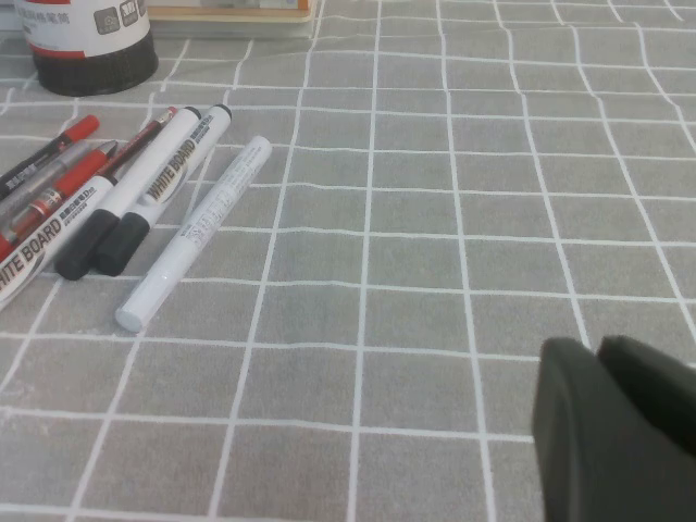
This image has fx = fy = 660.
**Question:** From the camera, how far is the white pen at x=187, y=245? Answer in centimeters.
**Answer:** 33.2 centimetres

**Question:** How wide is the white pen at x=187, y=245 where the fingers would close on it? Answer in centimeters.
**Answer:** 1.5 centimetres

